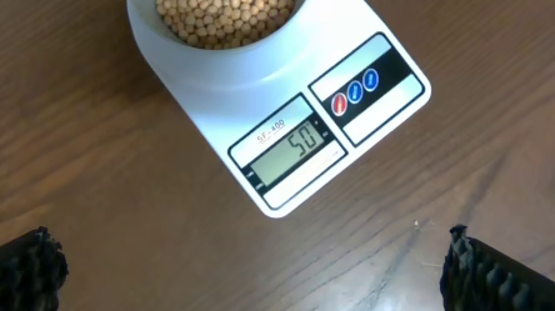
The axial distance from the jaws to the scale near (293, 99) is 19 centimetres.
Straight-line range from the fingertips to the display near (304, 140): 19 centimetres.
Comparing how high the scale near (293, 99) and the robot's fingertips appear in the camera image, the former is higher.
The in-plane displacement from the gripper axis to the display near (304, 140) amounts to 3 centimetres to the right and 7 centimetres down.
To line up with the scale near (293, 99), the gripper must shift right.
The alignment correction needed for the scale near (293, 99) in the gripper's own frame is 3 centimetres to the right and 4 centimetres down.
